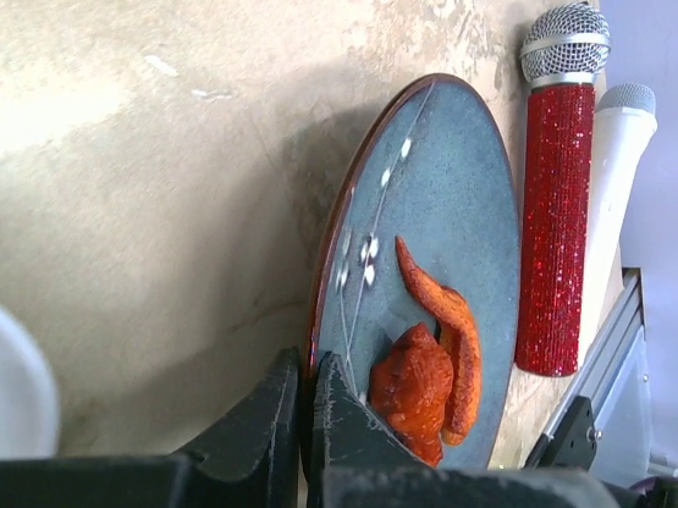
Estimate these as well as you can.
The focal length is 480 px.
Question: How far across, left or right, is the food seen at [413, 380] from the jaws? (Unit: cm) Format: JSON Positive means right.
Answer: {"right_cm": 3.8}

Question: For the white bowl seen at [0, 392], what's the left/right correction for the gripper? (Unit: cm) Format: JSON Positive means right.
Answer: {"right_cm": -7.4}

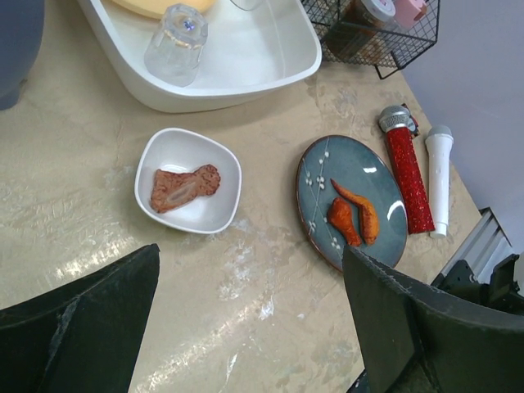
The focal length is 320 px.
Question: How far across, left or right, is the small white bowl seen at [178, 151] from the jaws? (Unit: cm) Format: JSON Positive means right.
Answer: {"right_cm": -8.5}

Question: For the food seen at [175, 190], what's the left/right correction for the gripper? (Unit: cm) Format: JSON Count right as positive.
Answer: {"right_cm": -8.6}

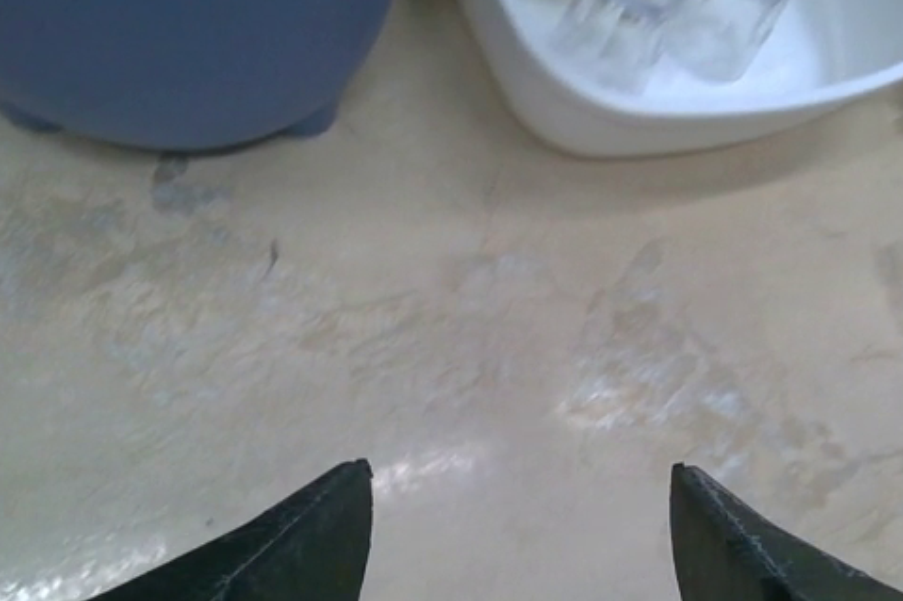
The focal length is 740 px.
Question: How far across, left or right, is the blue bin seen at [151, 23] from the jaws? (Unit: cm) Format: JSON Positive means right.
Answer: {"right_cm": -12.5}

